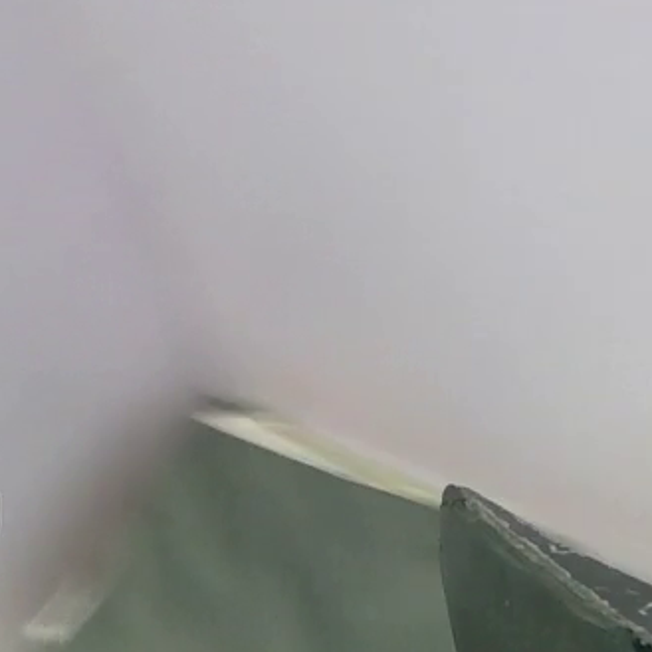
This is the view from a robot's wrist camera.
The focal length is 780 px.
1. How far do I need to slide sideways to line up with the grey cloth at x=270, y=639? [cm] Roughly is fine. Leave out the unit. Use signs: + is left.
-2
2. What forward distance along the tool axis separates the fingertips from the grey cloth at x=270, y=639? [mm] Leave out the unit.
96
